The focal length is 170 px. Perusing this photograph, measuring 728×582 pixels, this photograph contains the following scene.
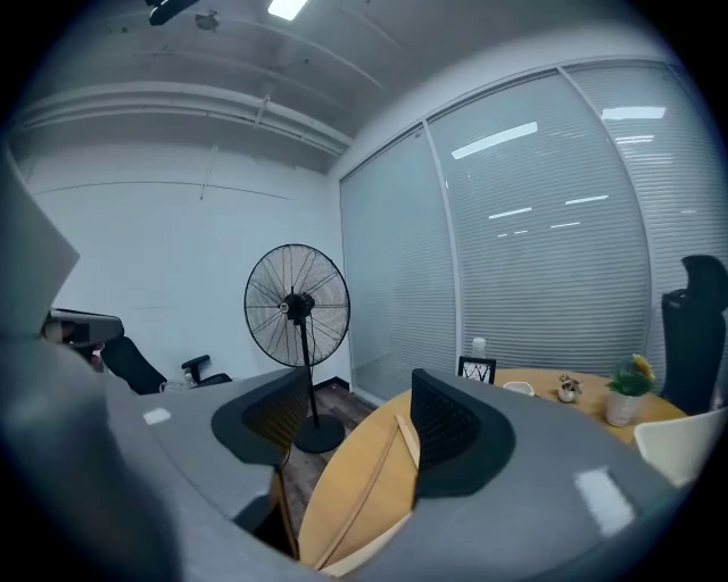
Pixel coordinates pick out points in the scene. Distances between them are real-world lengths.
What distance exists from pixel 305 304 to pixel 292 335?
0.804 feet

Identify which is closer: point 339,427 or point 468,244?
point 468,244

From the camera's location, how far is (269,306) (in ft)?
3.20

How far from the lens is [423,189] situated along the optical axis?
1032 millimetres

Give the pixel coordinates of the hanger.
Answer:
[408, 440]

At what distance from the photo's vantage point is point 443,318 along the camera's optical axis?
987 mm

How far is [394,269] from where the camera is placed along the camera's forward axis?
1252 millimetres

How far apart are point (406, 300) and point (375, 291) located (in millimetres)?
296

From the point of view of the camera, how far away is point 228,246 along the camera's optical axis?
118.3 cm

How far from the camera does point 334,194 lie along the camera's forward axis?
1745 millimetres

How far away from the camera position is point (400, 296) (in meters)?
1.21

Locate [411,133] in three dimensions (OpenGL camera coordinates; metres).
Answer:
(0.377, 1.184, -1.042)

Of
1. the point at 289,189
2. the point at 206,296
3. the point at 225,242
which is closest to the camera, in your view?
the point at 206,296

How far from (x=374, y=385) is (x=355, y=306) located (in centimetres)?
75.3

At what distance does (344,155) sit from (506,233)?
5.779ft

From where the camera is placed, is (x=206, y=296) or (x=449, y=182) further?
(x=206, y=296)

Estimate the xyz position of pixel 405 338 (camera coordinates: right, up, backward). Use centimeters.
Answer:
(31.0, -37.4, -118.9)

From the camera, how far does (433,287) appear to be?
1.03m
